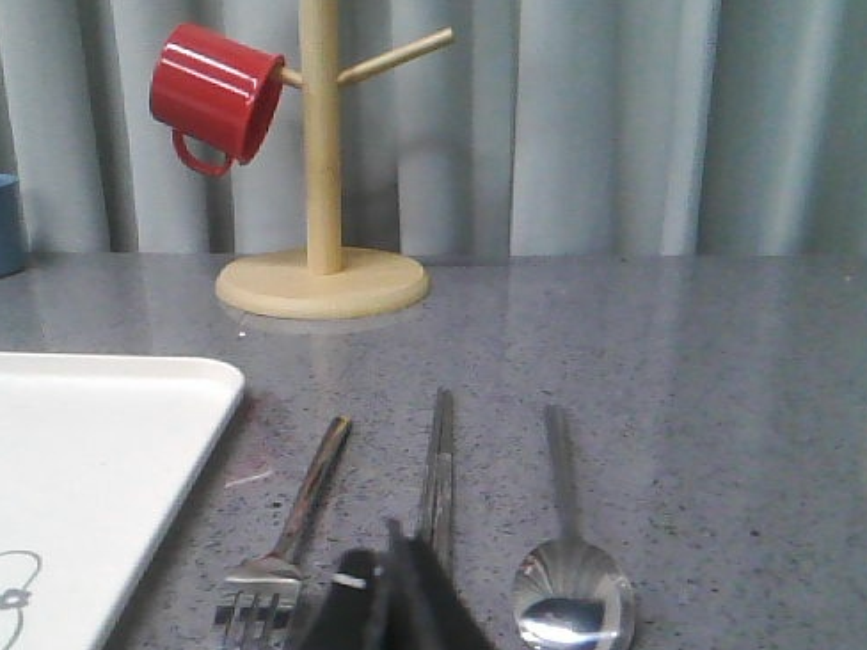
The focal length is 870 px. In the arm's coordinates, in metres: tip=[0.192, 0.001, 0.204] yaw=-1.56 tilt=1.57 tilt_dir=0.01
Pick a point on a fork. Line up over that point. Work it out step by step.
Fork: pixel (278, 578)
Going straight down, the gripper lands: below the picture
Gap right in the picture ~ -0.040 m
Gap up in the picture ~ 0.141 m
Picture right, in the arm's axes = (cos(yaw), sin(yaw)) = (cos(-1.56), sin(-1.56)) = (0.011, -1.000)
Picture up, in the arm's axes = (-sin(yaw), cos(yaw)) = (1.000, 0.011)
Move = gap right * picture right + gap up * picture up = -0.040 * (0.011, -1.000) + 0.141 * (1.000, 0.011) = (0.141, 0.042) m
Target = tip + move = (0.192, 0.001) + (0.141, 0.042) = (0.333, 0.043) m
Distance to move = sqrt(0.141**2 + 0.042**2) = 0.147 m
Lined up before moving (within 0.02 m)? 0.147 >= 0.02, so no
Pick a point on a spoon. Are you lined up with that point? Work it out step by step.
Spoon: pixel (574, 594)
Going straight down, the gripper lands: below the picture
Gap right in the picture ~ 0.052 m
Gap up in the picture ~ 0.133 m
Picture right, in the arm's axes = (cos(yaw), sin(yaw)) = (cos(-1.56), sin(-1.56)) = (0.011, -1.000)
Picture up, in the arm's axes = (-sin(yaw), cos(yaw)) = (1.000, 0.011)
Move = gap right * picture right + gap up * picture up = 0.052 * (0.011, -1.000) + 0.133 * (1.000, 0.011) = (0.134, -0.051) m
Target = tip + move = (0.192, 0.001) + (0.134, -0.051) = (0.326, -0.050) m
Distance to move = sqrt(0.134**2 + (-0.051)**2) = 0.143 m
Lined up (within 0.02 m)? 0.143 >= 0.02, so no
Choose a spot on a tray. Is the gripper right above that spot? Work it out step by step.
Tray: pixel (27, 483)
Going straight down, the gripper lands: below the picture
Gap right in the picture ~ -0.148 m
Gap up in the picture ~ 0.213 m
Picture right, in the arm's axes = (cos(yaw), sin(yaw)) = (cos(-1.56), sin(-1.56)) = (0.011, -1.000)
Picture up, in the arm's axes = (-sin(yaw), cos(yaw)) = (1.000, 0.011)
Move = gap right * picture right + gap up * picture up = -0.148 * (0.011, -1.000) + 0.213 * (1.000, 0.011) = (0.211, 0.150) m
Target = tip + move = (0.192, 0.001) + (0.211, 0.150) = (0.403, 0.151) m
Distance to move = sqrt(0.211**2 + 0.150**2) = 0.259 m
Lined up (within 0.02 m)? 0.259 >= 0.02, so no
